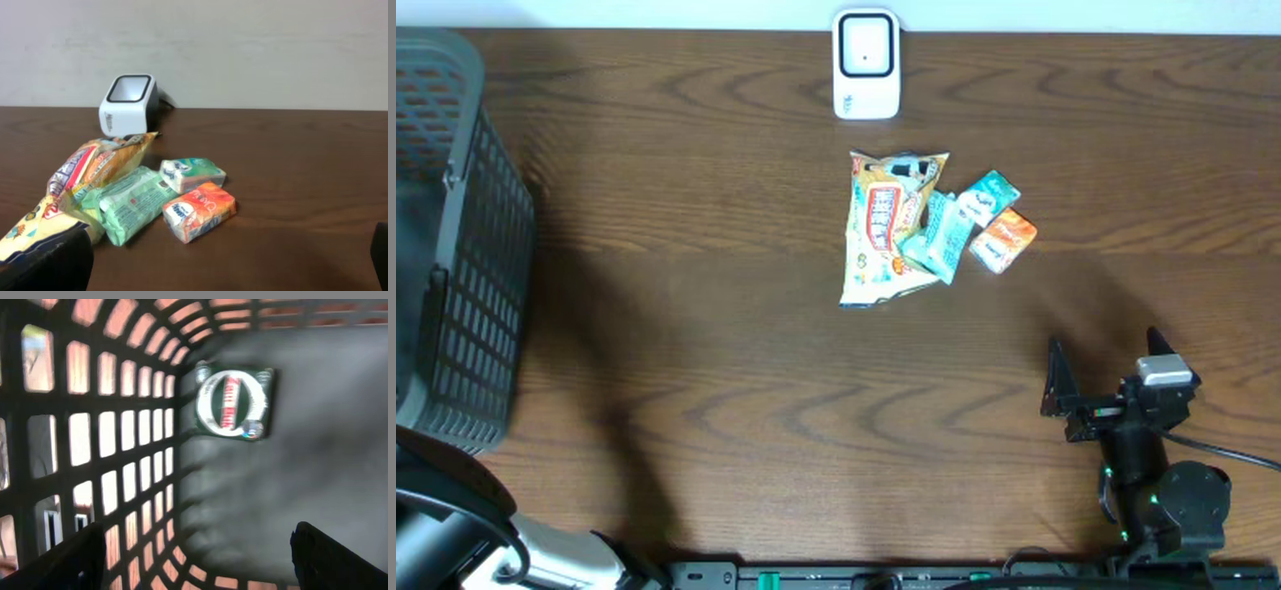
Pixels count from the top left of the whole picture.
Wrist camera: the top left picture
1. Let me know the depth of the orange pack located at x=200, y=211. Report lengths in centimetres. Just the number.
29.9
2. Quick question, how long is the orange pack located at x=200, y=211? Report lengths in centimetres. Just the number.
7.6
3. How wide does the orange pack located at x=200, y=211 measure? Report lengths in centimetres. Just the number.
4.9
